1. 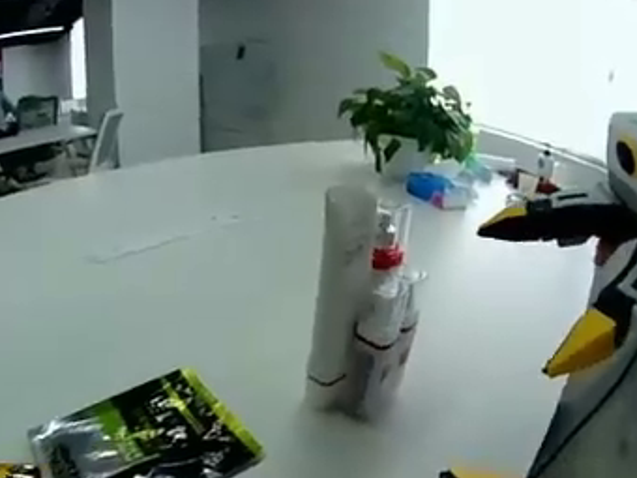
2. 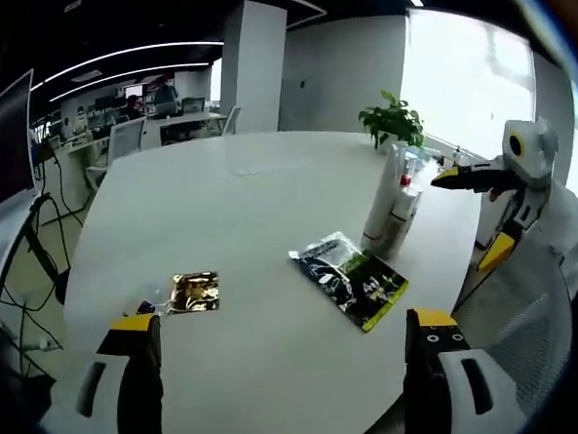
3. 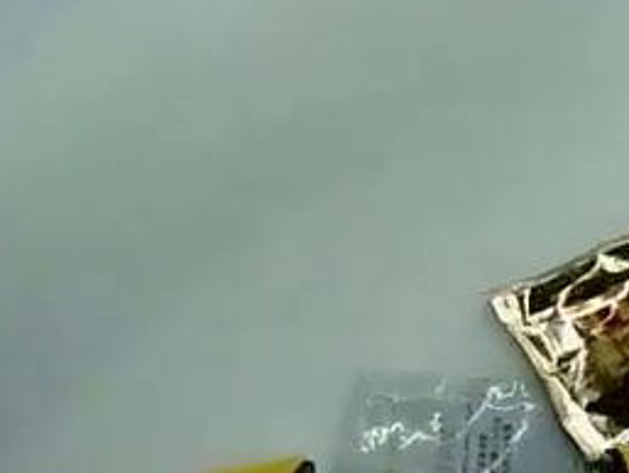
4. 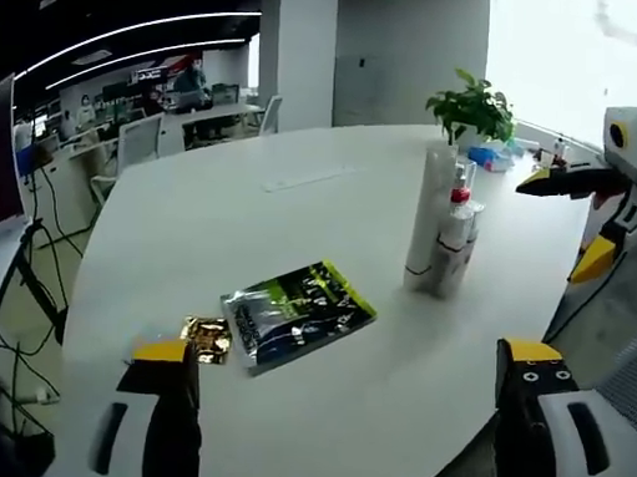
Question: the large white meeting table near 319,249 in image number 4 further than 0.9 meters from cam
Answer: no

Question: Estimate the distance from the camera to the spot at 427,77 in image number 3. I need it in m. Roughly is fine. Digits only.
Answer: 0.2

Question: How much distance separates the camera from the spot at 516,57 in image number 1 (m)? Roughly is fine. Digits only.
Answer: 2.1

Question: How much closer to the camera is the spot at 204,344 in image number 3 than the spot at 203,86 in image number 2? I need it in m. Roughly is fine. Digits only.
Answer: 4.5

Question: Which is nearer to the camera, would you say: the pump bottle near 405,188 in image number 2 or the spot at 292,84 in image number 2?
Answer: pump bottle near 405,188 in image number 2

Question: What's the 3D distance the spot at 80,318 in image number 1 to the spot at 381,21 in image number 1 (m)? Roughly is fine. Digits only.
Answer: 2.9

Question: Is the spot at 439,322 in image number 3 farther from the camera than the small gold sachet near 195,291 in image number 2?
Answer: no

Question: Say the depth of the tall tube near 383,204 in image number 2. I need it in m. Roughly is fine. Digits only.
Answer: 0.3

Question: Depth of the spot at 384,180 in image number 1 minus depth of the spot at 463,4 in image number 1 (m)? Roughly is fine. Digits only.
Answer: -1.1

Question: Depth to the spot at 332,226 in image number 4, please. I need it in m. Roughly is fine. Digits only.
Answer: 0.5

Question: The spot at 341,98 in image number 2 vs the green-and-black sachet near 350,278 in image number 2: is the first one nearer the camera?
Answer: no

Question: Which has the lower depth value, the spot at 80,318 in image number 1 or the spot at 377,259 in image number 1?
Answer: spot at 377,259 in image number 1

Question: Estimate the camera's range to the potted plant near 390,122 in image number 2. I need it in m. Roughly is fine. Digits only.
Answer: 0.9

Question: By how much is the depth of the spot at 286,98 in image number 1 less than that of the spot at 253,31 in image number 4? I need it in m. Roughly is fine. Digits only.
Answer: 1.2

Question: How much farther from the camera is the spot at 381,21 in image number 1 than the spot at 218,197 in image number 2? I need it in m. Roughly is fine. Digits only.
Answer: 2.1

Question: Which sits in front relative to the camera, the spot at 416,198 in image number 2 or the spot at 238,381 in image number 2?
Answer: spot at 238,381 in image number 2

